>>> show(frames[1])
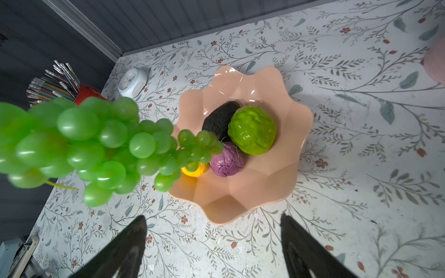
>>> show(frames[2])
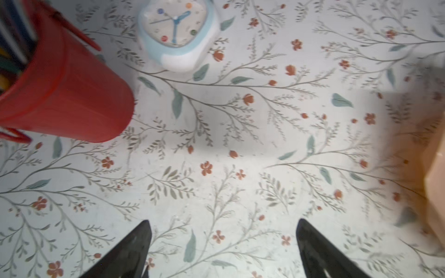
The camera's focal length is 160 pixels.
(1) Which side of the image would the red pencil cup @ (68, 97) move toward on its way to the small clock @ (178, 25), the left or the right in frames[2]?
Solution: right
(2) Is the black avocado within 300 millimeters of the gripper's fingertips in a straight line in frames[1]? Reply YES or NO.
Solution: YES.
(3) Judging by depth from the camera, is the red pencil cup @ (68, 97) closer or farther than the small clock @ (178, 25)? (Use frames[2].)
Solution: closer
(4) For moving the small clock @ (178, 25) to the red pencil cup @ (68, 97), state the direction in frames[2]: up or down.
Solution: down
